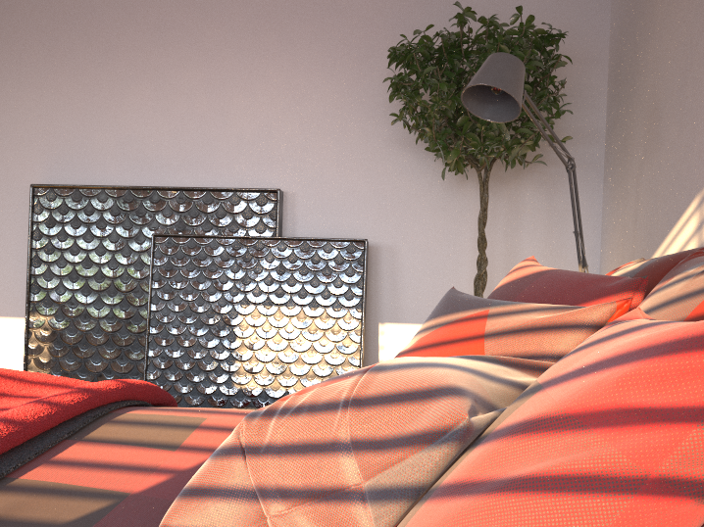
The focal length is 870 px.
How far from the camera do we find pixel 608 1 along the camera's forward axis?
159 inches

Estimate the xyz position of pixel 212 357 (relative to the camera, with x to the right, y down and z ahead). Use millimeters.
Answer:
(-651, 436, 4010)

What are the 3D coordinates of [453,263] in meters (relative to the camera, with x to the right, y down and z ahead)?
(0.48, 0.00, 4.13)

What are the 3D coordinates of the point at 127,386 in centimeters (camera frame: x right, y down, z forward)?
(-59, 33, 227)

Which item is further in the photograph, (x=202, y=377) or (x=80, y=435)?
(x=202, y=377)

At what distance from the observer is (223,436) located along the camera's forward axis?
2.00 metres

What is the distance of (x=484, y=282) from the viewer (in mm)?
3759

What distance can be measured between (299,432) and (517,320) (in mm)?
722

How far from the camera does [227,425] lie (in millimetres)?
2081

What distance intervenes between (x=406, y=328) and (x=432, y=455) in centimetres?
308

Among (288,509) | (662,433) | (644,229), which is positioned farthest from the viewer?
(644,229)

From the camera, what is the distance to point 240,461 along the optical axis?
1.33 m

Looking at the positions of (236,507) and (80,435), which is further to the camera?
(80,435)

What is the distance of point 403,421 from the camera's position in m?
1.16

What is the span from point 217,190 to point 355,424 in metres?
3.05

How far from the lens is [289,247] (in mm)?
4032

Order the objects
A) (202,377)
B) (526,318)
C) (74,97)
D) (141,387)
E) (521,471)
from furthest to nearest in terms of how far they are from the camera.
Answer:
(74,97), (202,377), (141,387), (526,318), (521,471)

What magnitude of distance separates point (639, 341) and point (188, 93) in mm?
3603

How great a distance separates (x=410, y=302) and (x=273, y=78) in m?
1.26

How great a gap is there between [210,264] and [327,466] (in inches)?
115

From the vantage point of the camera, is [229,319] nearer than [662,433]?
No

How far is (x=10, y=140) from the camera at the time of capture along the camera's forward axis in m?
4.32

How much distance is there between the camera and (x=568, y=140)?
13.4 feet
